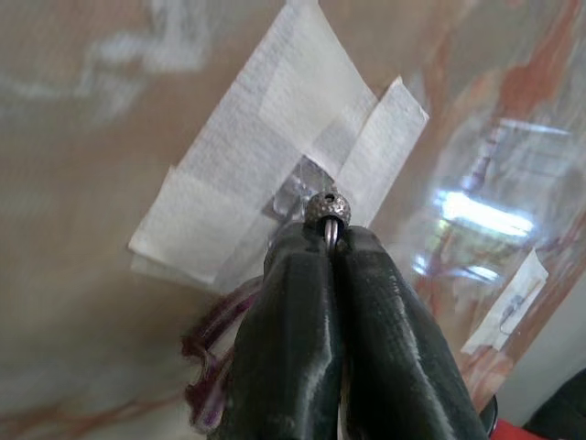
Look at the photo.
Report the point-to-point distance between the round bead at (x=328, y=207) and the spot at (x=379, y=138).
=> about 0.052 metres
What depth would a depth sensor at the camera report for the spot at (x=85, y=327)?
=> about 0.105 metres
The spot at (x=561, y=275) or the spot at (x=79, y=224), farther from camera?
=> the spot at (x=561, y=275)
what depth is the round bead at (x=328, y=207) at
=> about 0.103 metres
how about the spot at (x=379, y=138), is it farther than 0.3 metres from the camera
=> no
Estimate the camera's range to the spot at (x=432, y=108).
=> about 0.151 metres
